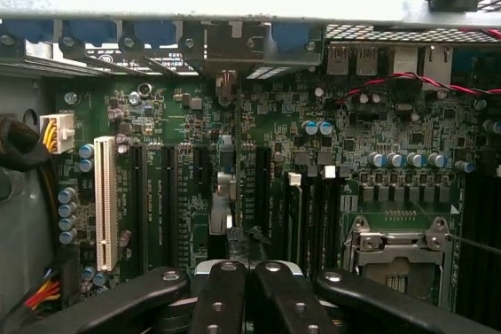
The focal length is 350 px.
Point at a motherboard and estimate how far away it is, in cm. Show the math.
Pixel: (340, 164)
Endpoints: (59, 166), (464, 180)
Size in the image = √((464 - 59)² + (180 - 166)²) = 405 px
Physical size ≈ 27.3 cm
Distance from the camera = focal length × physical size / size in the image = 350 × 27.3 / 405 = 23.6 cm
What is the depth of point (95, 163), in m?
0.219
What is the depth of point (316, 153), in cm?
23.2
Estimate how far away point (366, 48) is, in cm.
20.8
